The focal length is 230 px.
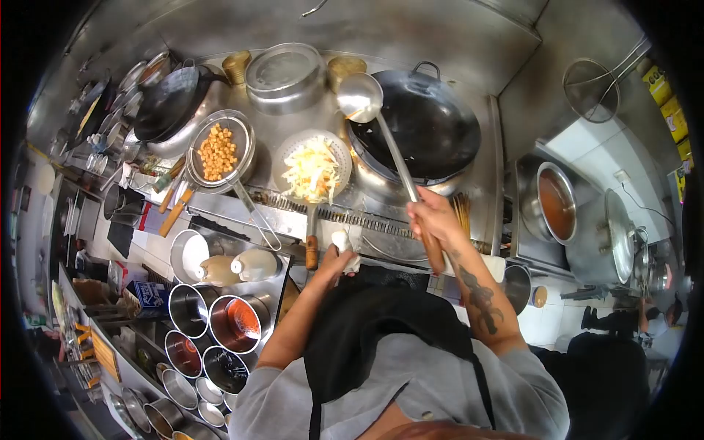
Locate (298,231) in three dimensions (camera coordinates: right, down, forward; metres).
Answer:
(-0.181, 0.025, 0.717)

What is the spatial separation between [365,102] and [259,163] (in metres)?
0.516

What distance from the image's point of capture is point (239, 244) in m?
0.730

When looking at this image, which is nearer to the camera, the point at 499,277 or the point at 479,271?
the point at 479,271

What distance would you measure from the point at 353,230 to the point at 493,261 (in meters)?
0.528

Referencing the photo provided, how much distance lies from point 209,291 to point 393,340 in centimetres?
64.9

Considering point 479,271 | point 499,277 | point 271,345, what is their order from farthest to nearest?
point 499,277
point 271,345
point 479,271

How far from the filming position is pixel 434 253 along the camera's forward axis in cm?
37.3

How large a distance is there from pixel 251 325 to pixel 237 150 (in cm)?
58.3

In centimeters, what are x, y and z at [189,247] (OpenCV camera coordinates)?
(-54.0, 7.6, 58.9)

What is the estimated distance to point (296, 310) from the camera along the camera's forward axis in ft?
1.519

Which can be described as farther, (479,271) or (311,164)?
(311,164)

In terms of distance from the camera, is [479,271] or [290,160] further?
[290,160]

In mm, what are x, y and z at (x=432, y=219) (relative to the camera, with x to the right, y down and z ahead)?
(131, -8, 361)

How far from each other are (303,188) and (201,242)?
0.375 meters

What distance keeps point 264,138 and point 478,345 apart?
99.7 centimetres

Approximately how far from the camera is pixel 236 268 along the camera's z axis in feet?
1.484

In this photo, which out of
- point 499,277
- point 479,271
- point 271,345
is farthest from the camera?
point 499,277

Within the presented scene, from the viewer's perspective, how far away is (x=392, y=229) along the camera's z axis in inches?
31.23

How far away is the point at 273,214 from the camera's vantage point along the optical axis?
0.720 meters

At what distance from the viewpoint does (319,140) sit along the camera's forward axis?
0.726 metres

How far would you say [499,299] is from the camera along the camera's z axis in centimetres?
32.2

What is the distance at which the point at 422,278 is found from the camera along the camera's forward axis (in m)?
1.440
